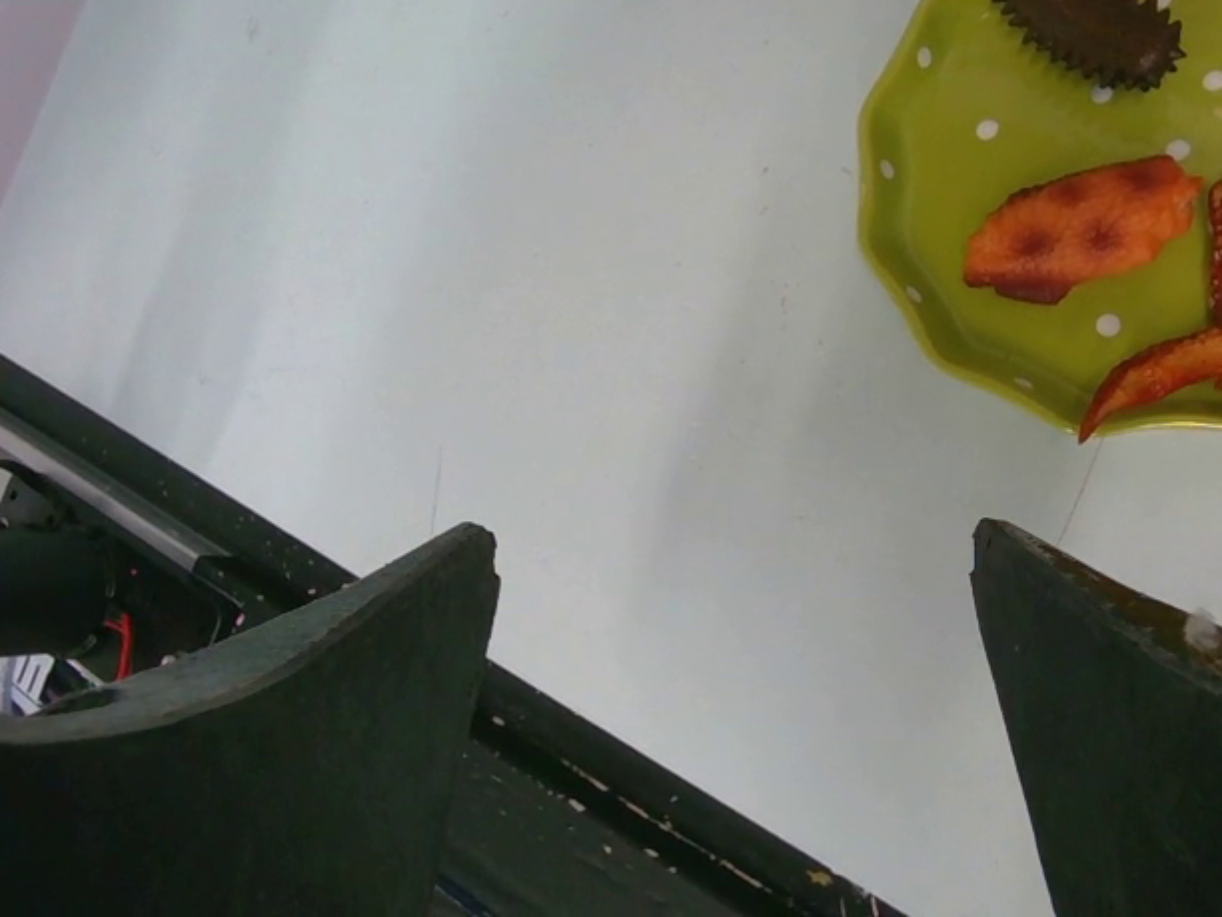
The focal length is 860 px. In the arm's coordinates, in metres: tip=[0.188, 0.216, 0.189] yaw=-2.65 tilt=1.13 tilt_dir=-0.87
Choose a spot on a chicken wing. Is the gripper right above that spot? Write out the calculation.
Chicken wing: pixel (1085, 226)
Going straight down, the gripper lands at: (930, 578)
Gap right in the picture ≈ 0.061 m
Gap up in the picture ≈ 0.109 m
Picture right, in the arm's axes = (cos(yaw), sin(yaw)) = (cos(-2.65), sin(-2.65)) = (-0.882, -0.472)
Picture up, in the arm's axes = (-sin(yaw), cos(yaw)) = (0.472, -0.882)
Move = gap right × picture right + gap up × picture up = 0.061 × (-0.882, -0.472) + 0.109 × (0.472, -0.882) = (-0.002, -0.125) m
Target = tip + move = (0.188, 0.216) + (-0.002, -0.125) = (0.186, 0.091) m
Distance to move = √((-0.002)² + (-0.125)²) = 0.125 m
Lined up (within 0.02 m)? 0.125 ≥ 0.02, so no
